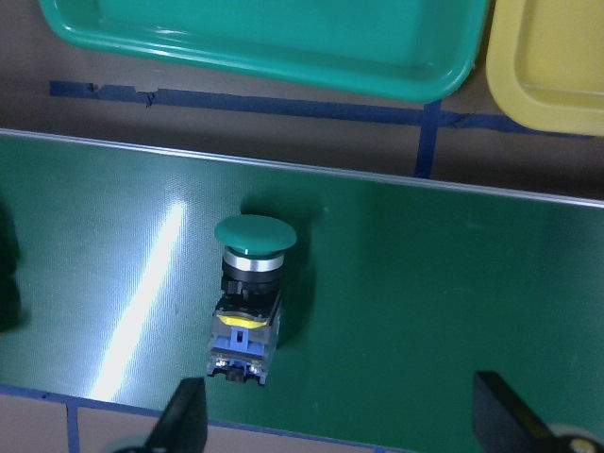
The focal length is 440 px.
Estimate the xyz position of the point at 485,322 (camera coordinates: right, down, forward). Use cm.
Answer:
(9.2, 4.9, 22.3)

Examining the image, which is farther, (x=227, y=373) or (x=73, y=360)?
(x=73, y=360)

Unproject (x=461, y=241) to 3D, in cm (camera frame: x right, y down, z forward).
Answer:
(7.7, 0.7, 21.5)

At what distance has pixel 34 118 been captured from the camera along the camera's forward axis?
0.297 meters

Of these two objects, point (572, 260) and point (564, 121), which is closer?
point (572, 260)

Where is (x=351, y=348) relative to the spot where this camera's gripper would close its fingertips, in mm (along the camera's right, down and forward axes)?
(14, 8, 75)

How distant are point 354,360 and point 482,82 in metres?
0.178

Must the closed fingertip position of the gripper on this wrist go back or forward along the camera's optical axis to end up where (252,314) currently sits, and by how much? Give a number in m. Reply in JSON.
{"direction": "forward", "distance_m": 0.041}

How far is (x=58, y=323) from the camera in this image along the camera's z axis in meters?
0.250

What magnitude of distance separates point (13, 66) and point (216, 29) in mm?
142

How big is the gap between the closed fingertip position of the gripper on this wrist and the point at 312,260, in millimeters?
77

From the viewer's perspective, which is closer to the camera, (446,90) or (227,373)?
(227,373)

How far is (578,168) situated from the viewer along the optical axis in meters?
0.267

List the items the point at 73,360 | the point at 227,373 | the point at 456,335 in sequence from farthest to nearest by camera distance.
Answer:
the point at 73,360
the point at 456,335
the point at 227,373

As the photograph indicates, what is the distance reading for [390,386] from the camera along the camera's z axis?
237 millimetres

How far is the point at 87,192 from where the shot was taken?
0.758 feet

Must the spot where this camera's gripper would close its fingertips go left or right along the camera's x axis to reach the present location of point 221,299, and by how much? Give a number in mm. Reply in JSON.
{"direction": "left", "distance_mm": 51}

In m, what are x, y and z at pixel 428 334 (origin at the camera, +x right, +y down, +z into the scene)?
(0.065, 0.056, 0.228)

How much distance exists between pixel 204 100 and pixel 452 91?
0.495ft

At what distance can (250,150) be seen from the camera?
0.937ft

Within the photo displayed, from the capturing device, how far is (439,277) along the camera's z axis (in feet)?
0.724

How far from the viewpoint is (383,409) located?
0.240 metres

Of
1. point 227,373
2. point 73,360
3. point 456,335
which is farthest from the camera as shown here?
point 73,360

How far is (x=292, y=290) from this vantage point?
23.1 centimetres

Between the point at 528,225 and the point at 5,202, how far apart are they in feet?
0.889

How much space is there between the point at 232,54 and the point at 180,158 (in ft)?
0.240

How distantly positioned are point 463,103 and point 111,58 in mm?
223
